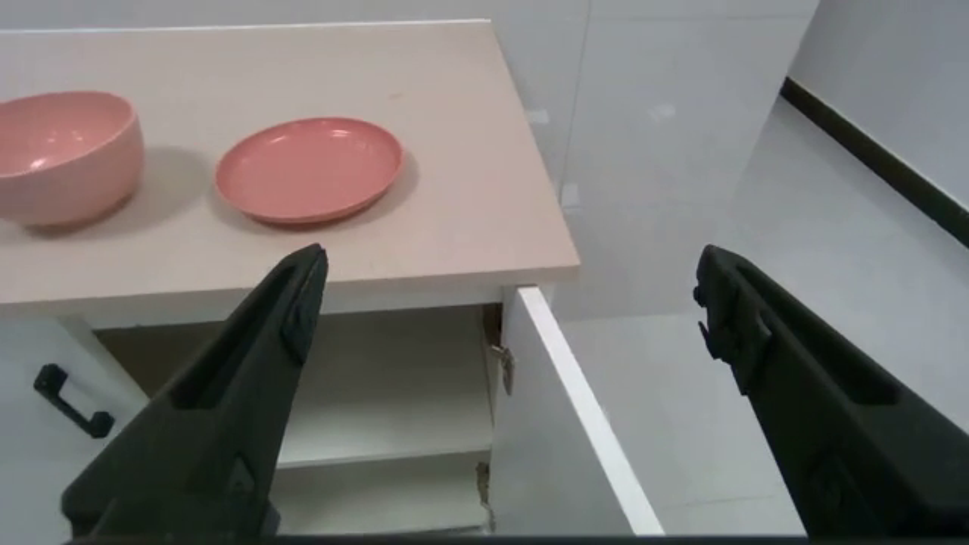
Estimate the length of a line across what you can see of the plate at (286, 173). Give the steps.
Real size ≈ 16.7 cm
Edge pixels: (215, 177), (402, 167)
Size in the image = sqrt((402 - 215)^2 + (177 - 167)^2) = 187 px
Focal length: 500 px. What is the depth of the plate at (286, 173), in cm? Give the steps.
Depth = focal length * real size / size in the image = 500 * 16.7 / 187 = 44.7 cm
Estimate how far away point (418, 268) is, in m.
0.374
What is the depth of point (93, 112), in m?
0.444
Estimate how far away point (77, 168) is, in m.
0.364
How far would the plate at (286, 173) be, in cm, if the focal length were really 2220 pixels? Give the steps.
Depth = focal length * real size / size in the image = 2220 * 16.7 / 187 = 198.3 cm
